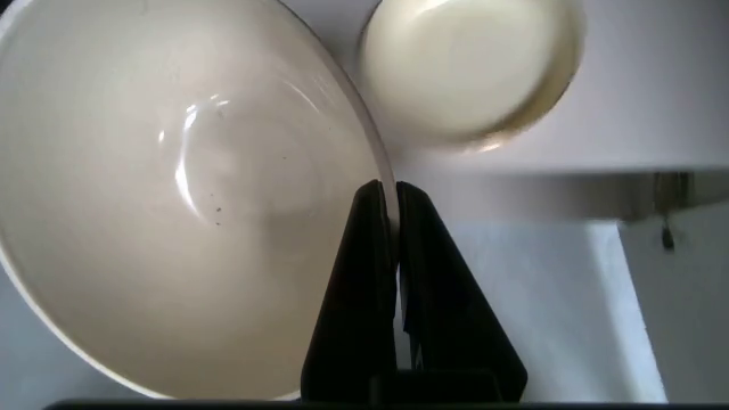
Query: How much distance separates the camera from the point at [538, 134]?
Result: It's about 27.5 cm away.
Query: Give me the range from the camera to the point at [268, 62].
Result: Maybe 15.4 cm.
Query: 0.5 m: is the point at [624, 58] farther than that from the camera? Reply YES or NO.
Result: NO
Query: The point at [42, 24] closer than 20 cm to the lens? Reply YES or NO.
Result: YES
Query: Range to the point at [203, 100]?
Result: About 17.5 cm from the camera.
